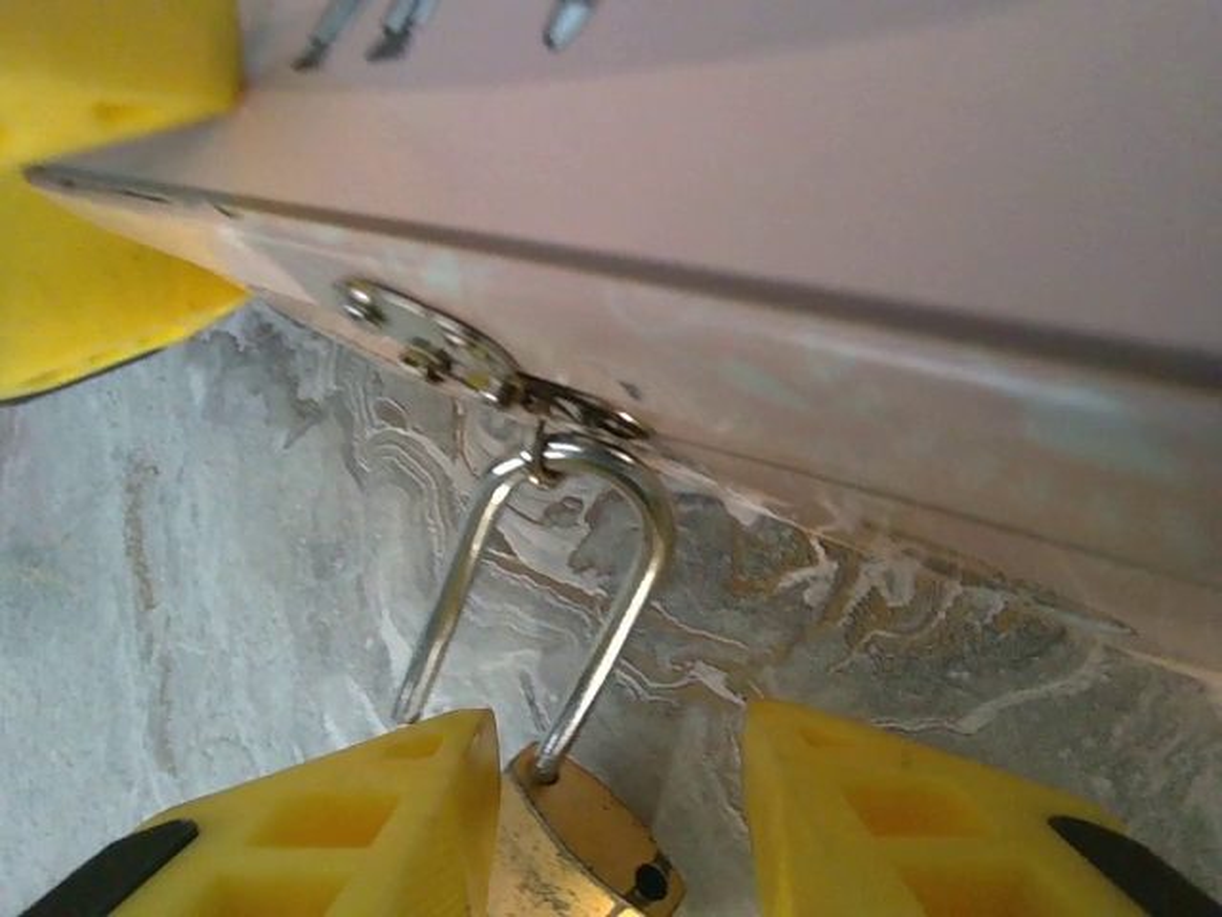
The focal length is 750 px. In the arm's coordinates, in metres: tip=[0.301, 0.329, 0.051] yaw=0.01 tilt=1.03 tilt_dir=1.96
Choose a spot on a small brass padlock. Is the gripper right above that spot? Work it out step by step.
Small brass padlock: at (575, 854)
Where the gripper would land: (720, 756)
Gap right in the image ≈ -0.015 m
Gap up in the image ≈ -0.013 m
Image right, in the arm's axes = (cos(yaw), sin(yaw)) = (cos(0.01), sin(0.01)) = (1.000, 0.010)
Image up, in the arm's axes = (-sin(yaw), cos(yaw)) = (-0.010, 1.000)
Move = gap right × image right + gap up × image up = -0.015 × (1.000, 0.010) + (-0.013) × (-0.010, 1.000) = (-0.015, -0.013) m
Target = tip + move = (0.301, 0.329) + (-0.015, -0.013) = (0.286, 0.316) m
Length of the move = √((-0.015)² + (-0.013)²) = 0.01985 m
Lined up (within 0.02 m)? 0.01985 < 0.02, so yes
